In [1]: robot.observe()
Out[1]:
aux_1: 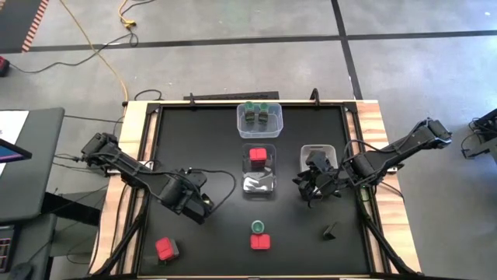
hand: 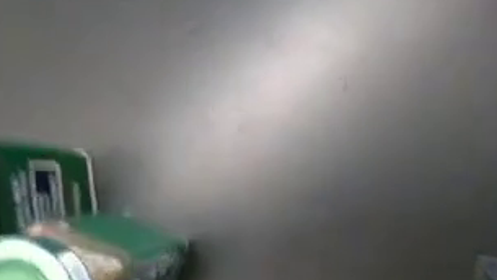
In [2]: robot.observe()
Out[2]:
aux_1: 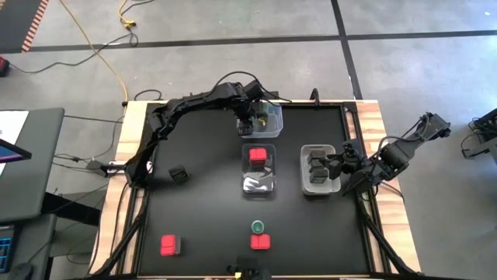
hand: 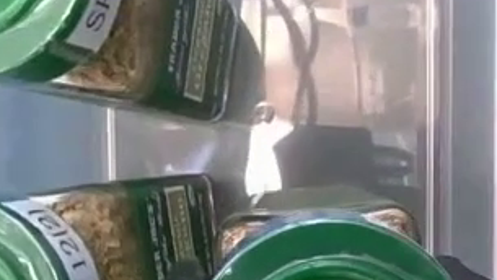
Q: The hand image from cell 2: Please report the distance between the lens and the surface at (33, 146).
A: Around 20.1 centimetres.
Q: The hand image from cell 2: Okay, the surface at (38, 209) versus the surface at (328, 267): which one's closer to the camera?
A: The surface at (328, 267).
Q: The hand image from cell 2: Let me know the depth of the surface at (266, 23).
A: Around 18.9 centimetres.
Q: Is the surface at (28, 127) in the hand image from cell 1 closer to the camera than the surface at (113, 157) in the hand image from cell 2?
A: No.
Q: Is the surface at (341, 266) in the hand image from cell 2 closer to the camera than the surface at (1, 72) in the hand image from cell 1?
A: Yes.
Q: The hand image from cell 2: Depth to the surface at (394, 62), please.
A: Around 18.2 centimetres.
